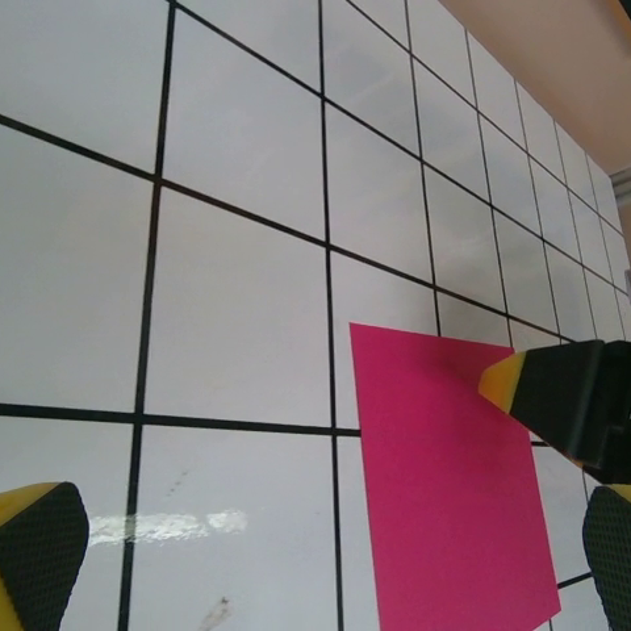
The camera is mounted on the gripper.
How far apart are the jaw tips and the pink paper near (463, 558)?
24.6 centimetres
